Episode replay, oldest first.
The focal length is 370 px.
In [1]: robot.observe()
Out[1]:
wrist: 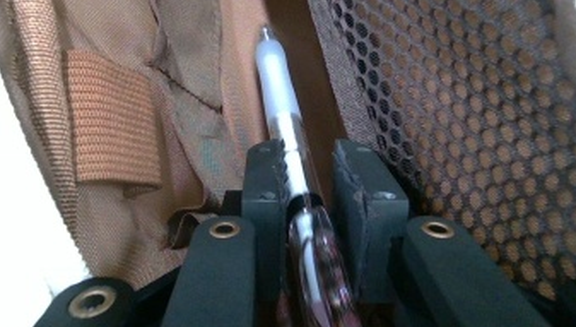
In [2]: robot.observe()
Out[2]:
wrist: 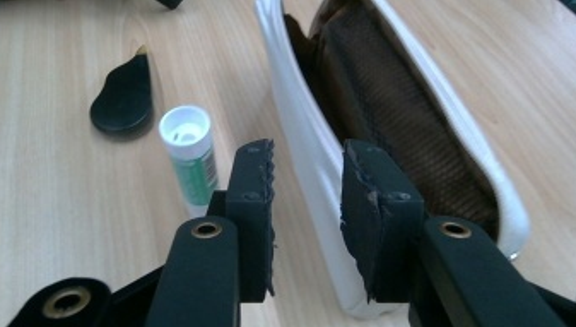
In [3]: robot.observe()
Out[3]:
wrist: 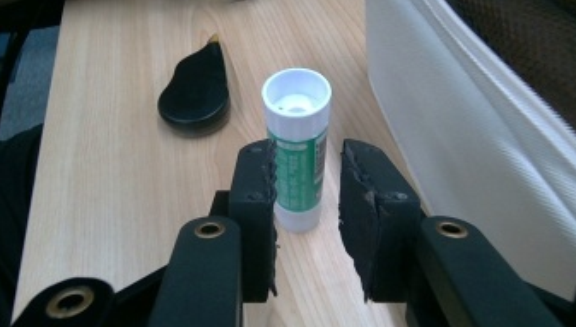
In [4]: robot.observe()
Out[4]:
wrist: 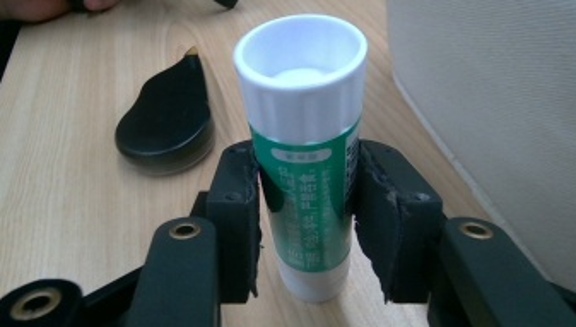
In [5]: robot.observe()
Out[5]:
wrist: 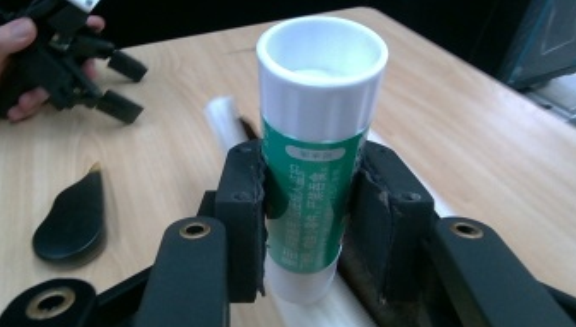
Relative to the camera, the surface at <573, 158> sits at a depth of 0.365m.
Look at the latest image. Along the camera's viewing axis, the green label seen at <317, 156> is 0.080m out.
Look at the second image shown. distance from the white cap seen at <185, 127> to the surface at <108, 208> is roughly 0.115m
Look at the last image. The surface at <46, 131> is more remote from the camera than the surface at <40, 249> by 0.115m.
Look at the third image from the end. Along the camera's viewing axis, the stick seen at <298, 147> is 0.143m out.
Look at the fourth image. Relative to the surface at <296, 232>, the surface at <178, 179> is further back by 0.087m.
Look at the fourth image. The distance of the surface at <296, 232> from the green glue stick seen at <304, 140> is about 0.027m.
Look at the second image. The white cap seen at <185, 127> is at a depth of 0.188m.
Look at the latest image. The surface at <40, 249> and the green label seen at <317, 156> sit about 0.252m from each other.
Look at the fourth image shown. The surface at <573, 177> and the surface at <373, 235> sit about 0.060m from each other.
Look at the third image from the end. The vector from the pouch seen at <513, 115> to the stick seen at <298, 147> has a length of 0.072m.
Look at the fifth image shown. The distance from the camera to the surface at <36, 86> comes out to 0.361m.
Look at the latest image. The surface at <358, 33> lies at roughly 0.079m from the camera.
